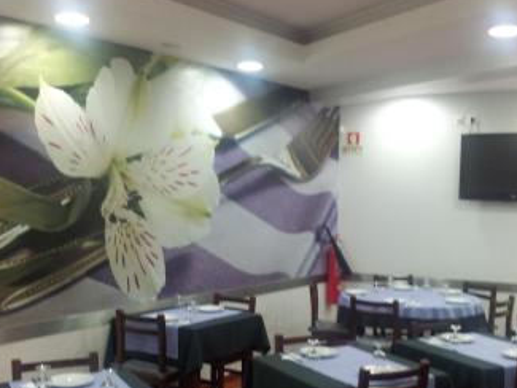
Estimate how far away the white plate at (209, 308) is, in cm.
523.8
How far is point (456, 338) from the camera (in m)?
4.174
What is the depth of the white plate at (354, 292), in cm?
608.2
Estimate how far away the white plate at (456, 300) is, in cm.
560.5
